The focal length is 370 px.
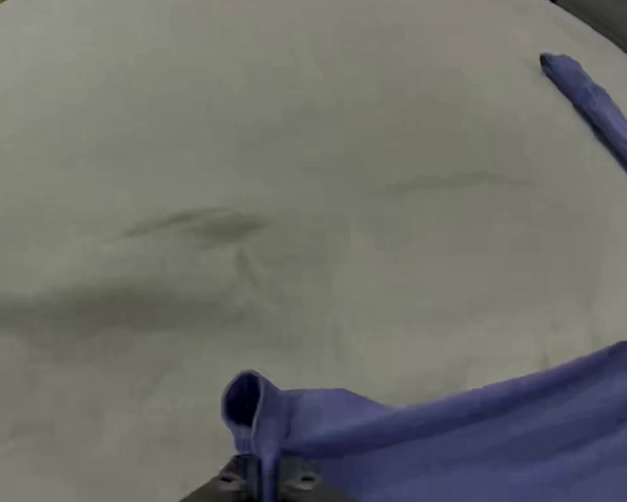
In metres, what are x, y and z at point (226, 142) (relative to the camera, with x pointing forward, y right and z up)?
(0.214, -0.051, 0.067)

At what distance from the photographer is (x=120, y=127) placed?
0.710 ft

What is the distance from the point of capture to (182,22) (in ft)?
1.121

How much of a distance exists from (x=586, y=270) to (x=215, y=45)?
345mm

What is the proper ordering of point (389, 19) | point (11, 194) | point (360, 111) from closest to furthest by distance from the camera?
point (11, 194)
point (360, 111)
point (389, 19)

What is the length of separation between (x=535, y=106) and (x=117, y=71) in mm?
384

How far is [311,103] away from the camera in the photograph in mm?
247

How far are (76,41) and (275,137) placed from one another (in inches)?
12.20

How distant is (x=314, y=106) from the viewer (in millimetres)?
246

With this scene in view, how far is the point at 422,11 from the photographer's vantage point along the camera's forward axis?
0.437 metres

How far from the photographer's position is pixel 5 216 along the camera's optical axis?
0.547ft

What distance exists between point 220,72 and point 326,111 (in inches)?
3.76

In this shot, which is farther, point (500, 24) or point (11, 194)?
point (500, 24)

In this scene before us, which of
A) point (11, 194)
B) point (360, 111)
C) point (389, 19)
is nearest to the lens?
point (11, 194)

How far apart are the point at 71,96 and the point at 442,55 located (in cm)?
35.1

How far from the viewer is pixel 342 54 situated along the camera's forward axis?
0.306 metres

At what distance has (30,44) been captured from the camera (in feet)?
1.082

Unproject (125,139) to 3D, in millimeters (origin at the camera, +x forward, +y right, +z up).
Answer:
(210, -118, 75)

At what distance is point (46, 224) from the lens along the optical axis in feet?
0.552

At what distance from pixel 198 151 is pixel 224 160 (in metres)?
0.018

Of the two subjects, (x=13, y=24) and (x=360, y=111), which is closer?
(x=360, y=111)

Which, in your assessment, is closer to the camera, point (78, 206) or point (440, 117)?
point (78, 206)

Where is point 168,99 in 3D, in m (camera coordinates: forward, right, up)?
(0.239, -0.101, 0.112)
